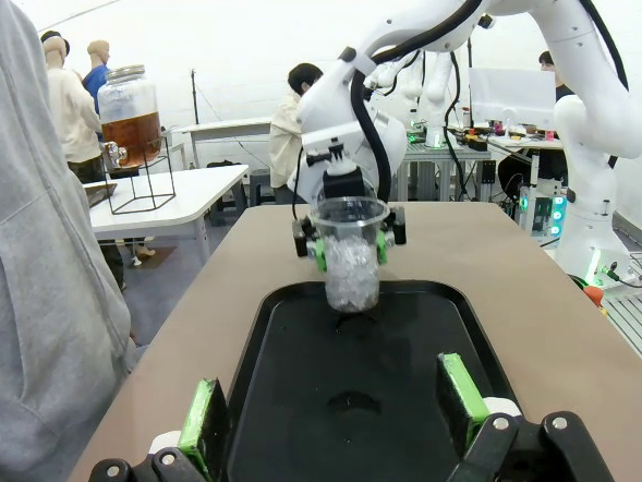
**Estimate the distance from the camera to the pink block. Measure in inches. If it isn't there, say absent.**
absent

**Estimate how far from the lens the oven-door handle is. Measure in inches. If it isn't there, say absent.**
absent

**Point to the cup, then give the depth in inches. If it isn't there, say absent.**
column 350, row 261, 15.7 in

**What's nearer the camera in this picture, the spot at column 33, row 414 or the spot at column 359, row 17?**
The spot at column 33, row 414

